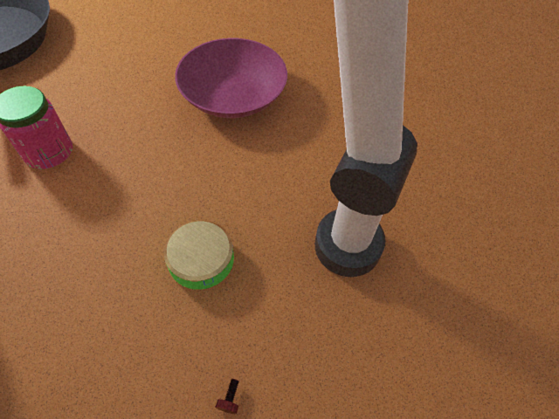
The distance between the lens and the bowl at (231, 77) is 76.5 centimeters.
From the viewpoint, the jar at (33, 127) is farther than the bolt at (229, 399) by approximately 11.2 centimeters.
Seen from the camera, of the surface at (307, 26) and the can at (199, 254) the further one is the surface at (307, 26).
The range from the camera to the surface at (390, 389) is 49.9 centimeters.
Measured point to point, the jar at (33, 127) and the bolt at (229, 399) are 42.6 centimeters apart.
